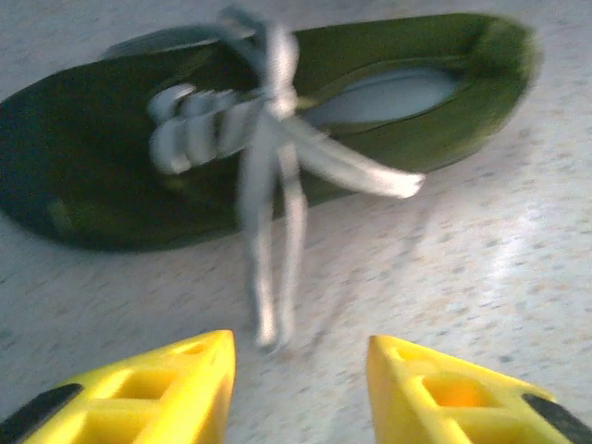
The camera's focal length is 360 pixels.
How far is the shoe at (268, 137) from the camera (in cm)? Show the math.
Actual size ≈ 15.1 cm
Opposite edges: (262, 347), (272, 22)
Size in the image = √((272 − 262)² + (347 − 22)²) = 325 px
Depth = focal length × actual size / size in the image = 360 × 15.1 / 325 = 16.7 cm
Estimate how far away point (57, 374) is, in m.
0.180
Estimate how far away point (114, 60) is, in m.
0.175
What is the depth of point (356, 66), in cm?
16.5
